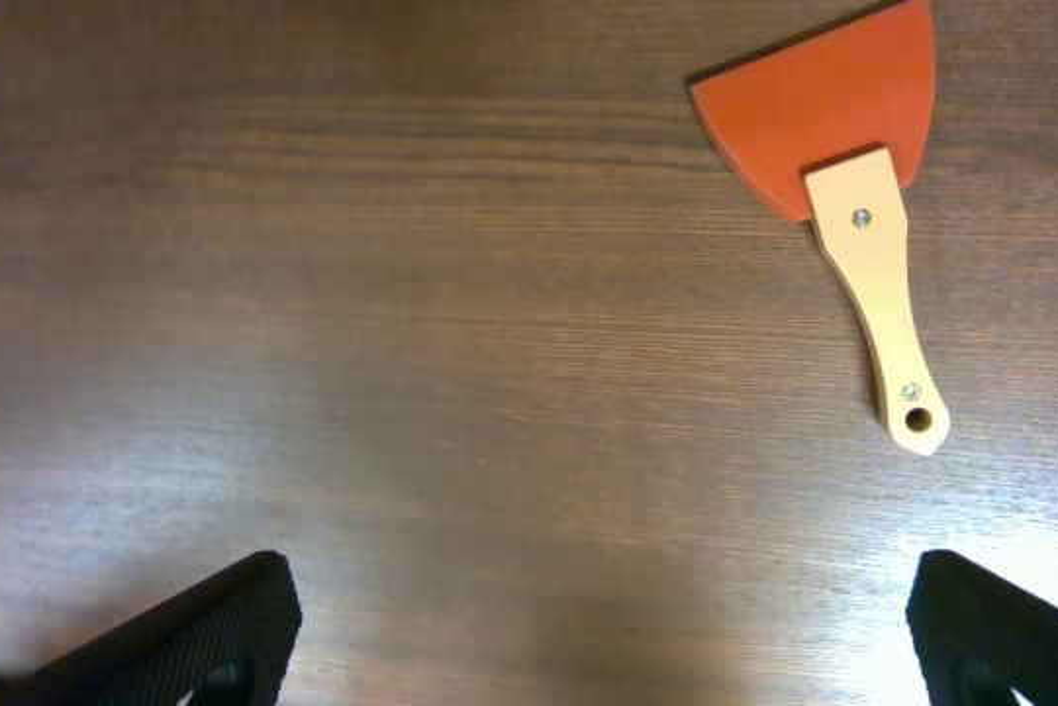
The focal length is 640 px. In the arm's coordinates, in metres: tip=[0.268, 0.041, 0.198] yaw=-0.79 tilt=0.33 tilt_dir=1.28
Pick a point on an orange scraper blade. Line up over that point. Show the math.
Orange scraper blade: pixel (831, 97)
Spot straight below the gripper: (667, 363)
Gap right in the image ≈ 0.067 m
Gap up in the image ≈ 0.116 m
Image right, in the arm's axes = (cos(yaw), sin(yaw)) = (cos(-0.79), sin(-0.79)) = (0.704, -0.710)
Image up, in the arm's axes = (-sin(yaw), cos(yaw)) = (0.710, 0.704)
Move = gap right * image right + gap up * image up = 0.067 * (0.704, -0.710) + 0.116 * (0.710, 0.704) = (0.130, 0.034) m
Goal = tip + move = (0.268, 0.041) + (0.130, 0.034) = (0.398, 0.075) m
Length of the move = sqrt(0.130^2 + 0.034^2) = 0.134 m
Already lined up (within 0.02 m)? 0.134 >= 0.02, so no
